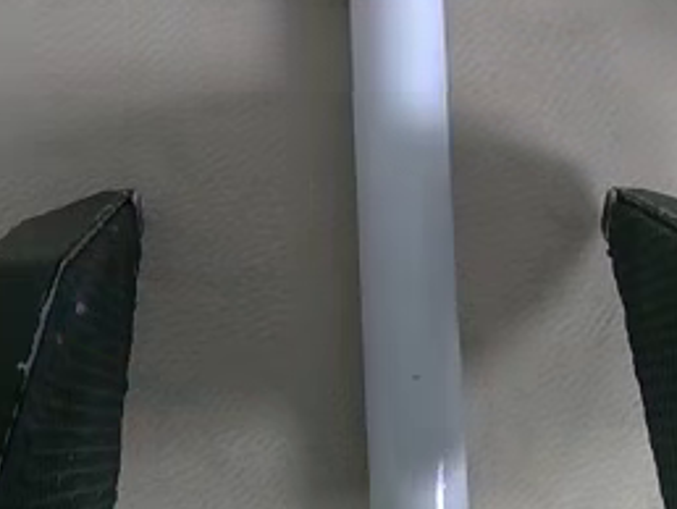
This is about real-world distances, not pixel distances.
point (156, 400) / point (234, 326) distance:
1.1 centimeters
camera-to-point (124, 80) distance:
10.1 centimeters
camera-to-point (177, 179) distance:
10.2 centimeters
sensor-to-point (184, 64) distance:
10.1 centimeters
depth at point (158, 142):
10.2 centimeters
